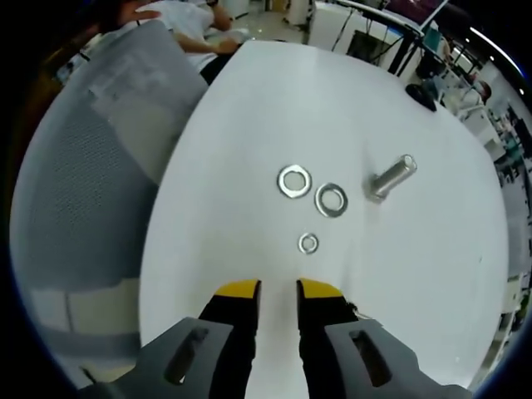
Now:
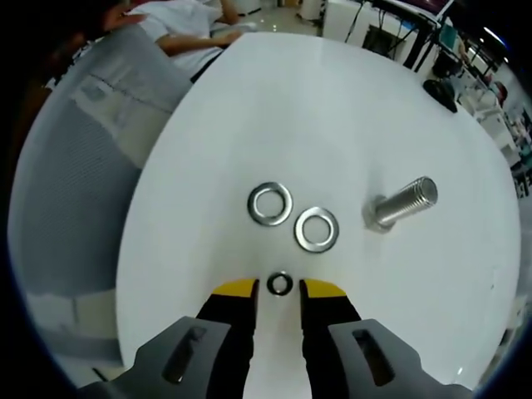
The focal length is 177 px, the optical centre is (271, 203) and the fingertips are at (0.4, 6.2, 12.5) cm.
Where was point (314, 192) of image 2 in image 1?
[323, 172]
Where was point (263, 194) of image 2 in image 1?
[288, 174]
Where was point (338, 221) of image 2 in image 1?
[346, 194]
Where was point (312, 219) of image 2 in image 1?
[327, 191]
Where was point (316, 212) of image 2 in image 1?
[329, 186]
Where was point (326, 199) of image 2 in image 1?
[333, 178]
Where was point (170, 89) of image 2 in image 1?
[188, 89]
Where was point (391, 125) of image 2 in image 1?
[379, 122]
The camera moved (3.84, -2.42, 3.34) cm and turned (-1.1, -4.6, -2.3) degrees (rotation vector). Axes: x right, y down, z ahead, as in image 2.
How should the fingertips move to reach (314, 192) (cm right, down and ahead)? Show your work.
In image 1: (323, 172)
Lens distortion: too large to triangulate
Estimated depth ≈ 14.0 cm
Right of the camera = (x − centre x) × depth / focal length = (314 − 271) × 14.0 / 177 = 3.4 cm
Down from the camera = (y − centre y) × depth / focal length = (192 − 203) × 14.0 / 177 = -0.9 cm
Offset = (right, down, depth) − fingertips = (3.4, -0.9, 14.0) − (0.4, 6.2, 12.5) = (3.0, -7.1, 1.5) cm
Would the fingertips close on that exact spot? no
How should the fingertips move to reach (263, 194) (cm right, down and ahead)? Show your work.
In image 1: (288, 174)
Lens distortion: small
Corrected for the turn = (288, 174) rotated by (1.1, 4.6, 2.3) degrees = (304, 171)
Disparity in x = 304 − 263 = 41 px
Pixels from centre = 304 − 271 = 33 px
Depth = (focal length × move right − pixels from centre × move ahead) / disparity = (177 × 3.84 − 33 × 3.34) / 41 = (679.68 − 110.22) / 41 = 569.46 / 41 = 13.9 cm
Right of the camera = (x − centre x) × depth / focal length = (263 − 271) × 13.9 / 177 = -0.6 cm
Down from the camera = (y − centre y) × depth / focal length = (194 − 203) × 13.9 / 177 = -0.7 cm
Offset = (right, down, depth) − fingertips = (-0.6, -0.7, 13.9) − (0.4, 6.2, 12.5) = (-1.0, -6.9, 1.4) cm
Would the fingertips close on that exact spot? no
